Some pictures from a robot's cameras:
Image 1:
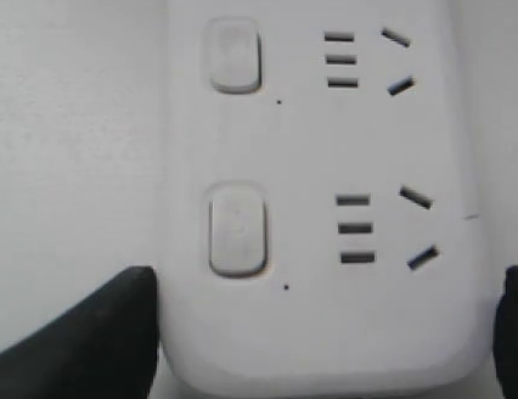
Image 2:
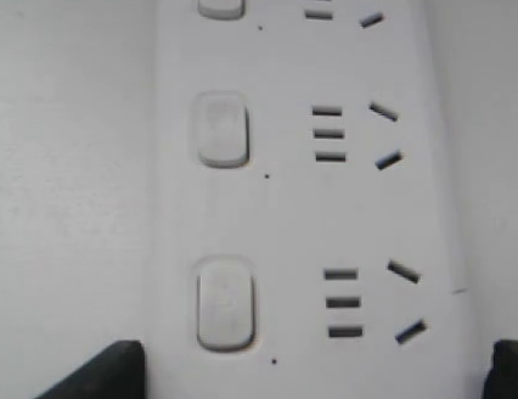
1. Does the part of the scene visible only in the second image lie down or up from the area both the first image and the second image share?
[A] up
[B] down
[A]
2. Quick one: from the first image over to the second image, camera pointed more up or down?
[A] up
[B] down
[A]
